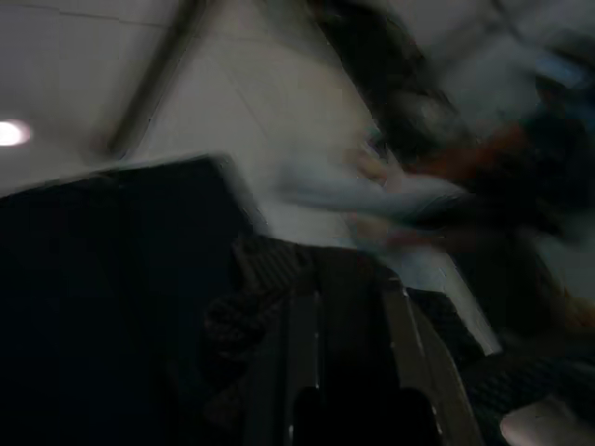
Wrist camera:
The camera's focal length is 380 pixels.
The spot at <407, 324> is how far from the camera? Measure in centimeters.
Its depth is about 8.3 centimeters.

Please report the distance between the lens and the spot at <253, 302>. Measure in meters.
Approximately 0.112 meters.

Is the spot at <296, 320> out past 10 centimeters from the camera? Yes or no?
no

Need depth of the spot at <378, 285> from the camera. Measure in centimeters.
It's about 9.3 centimeters away.

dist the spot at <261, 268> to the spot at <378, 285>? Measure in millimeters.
roughly 45 millimeters

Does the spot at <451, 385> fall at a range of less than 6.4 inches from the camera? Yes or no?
yes

